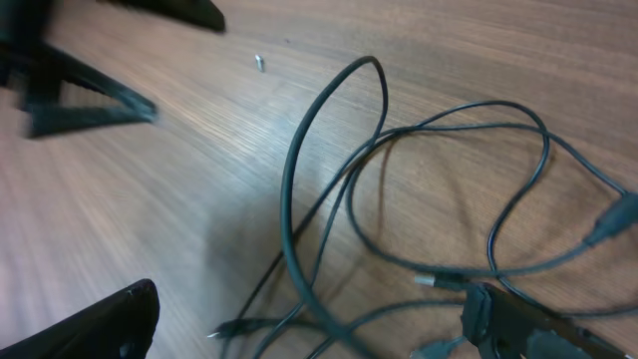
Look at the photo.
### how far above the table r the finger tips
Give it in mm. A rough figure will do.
141 millimeters

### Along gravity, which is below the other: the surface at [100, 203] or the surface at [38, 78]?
the surface at [100, 203]

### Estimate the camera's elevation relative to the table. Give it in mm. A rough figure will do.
236 millimeters

